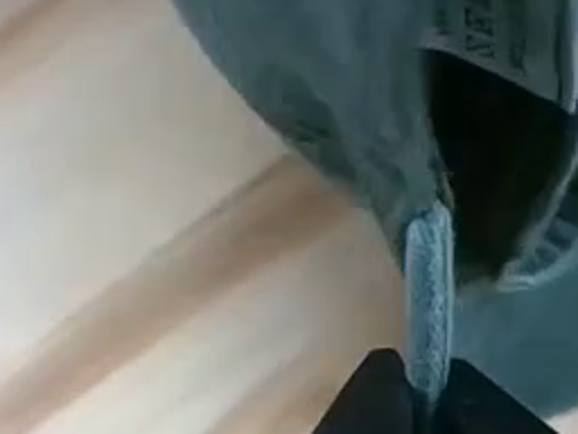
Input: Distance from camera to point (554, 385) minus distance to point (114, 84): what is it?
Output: approx. 0.057 meters
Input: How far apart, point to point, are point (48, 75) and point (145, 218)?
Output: approx. 0.036 meters
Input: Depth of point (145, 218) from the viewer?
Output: approx. 0.169 meters
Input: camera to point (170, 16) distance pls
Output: approx. 0.156 meters
